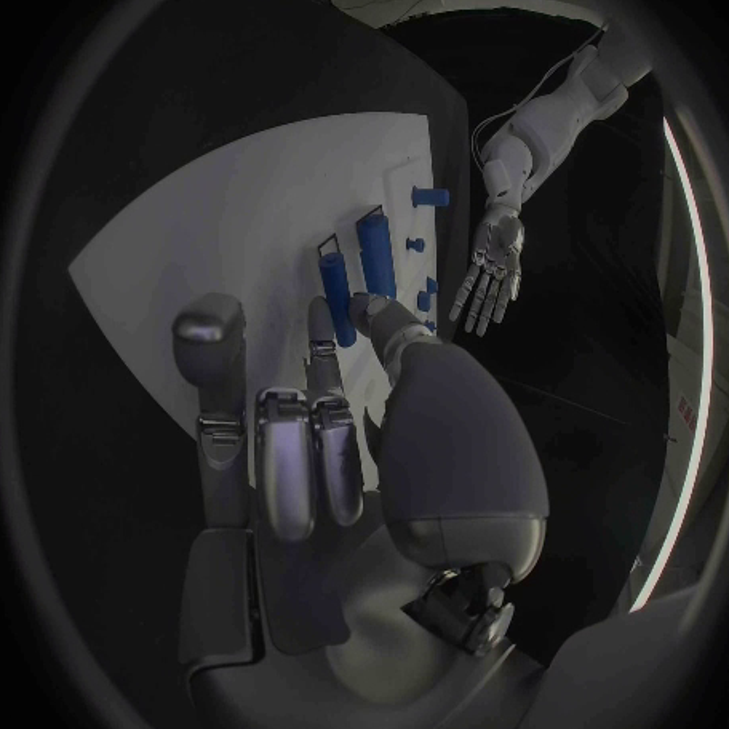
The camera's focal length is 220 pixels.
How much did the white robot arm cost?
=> I can't tell what the robot arm cost from the photo.
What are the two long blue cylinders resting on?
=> A white surface
Roughly how far is the surface at [429, 301] from the block @ [374, 250] in the actual scene in millimetres? No need to be exact. Don't use digits.
=> One hundred seventy-four millimetres
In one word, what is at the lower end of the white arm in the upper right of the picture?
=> Hand
